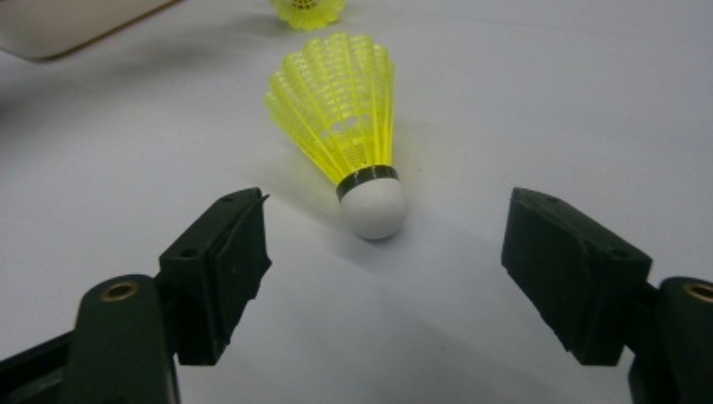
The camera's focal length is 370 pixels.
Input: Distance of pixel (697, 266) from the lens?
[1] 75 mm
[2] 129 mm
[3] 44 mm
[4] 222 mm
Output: 2
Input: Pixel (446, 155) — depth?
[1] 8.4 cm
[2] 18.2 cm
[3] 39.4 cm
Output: 2
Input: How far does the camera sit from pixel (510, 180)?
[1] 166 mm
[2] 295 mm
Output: 1
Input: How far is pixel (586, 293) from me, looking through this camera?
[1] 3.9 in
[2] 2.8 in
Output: 2
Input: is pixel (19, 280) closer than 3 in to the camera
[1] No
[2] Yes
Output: 1
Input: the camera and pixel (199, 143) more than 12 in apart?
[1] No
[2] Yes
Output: 1
